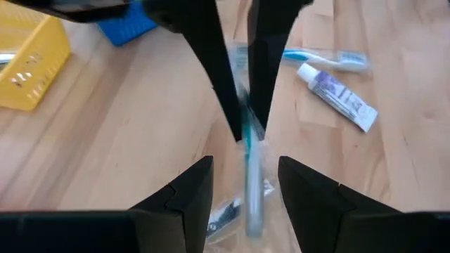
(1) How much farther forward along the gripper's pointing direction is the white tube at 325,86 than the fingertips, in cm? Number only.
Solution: 15.8
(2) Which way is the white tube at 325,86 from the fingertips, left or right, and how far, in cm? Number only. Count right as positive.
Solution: +10.0
